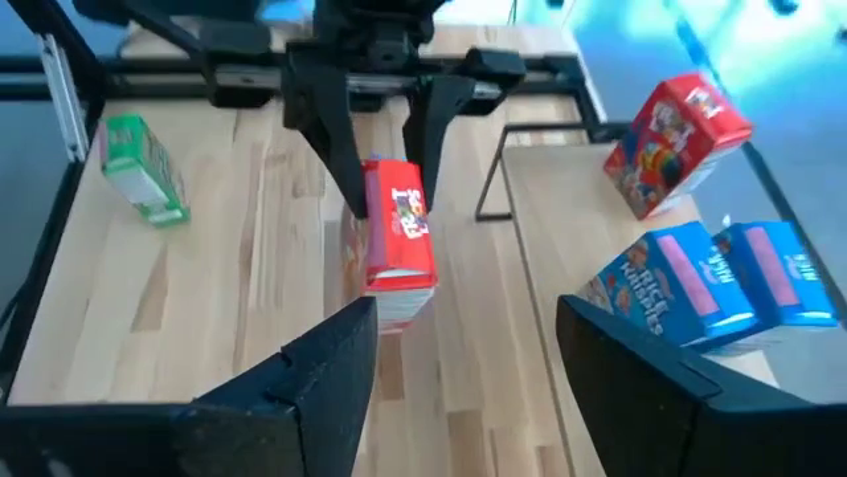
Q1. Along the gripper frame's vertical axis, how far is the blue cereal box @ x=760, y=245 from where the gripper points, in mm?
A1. The gripper should go 48 mm down.

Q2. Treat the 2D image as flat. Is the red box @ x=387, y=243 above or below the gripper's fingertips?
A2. In the 2D image, the red box @ x=387, y=243 is above the gripper's fingertips.

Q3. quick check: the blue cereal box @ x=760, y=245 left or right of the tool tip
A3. Right, I think.

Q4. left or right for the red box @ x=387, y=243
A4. Going by the photo, left.

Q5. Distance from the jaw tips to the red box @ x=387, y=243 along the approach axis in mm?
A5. About 99 mm, forward only.

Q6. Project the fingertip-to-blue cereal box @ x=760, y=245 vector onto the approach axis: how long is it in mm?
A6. 167 mm more.

